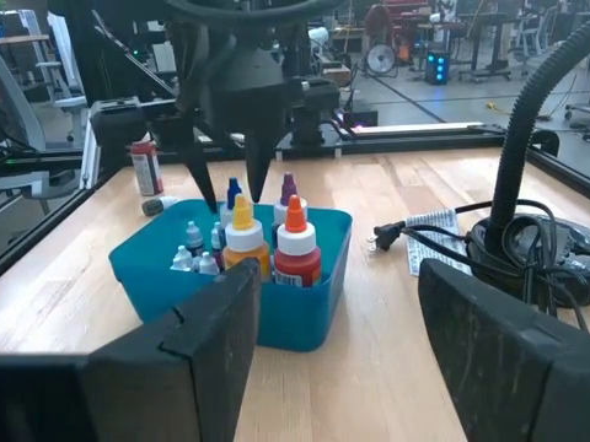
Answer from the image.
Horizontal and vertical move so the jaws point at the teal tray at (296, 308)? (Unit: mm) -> left: 16 and down: 98
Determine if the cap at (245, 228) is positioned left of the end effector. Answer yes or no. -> yes
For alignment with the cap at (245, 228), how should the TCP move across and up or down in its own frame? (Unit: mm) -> left: 52 and down: 49
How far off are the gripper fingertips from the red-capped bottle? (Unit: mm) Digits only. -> 162
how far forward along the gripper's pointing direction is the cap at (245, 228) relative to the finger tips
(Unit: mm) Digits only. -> 168
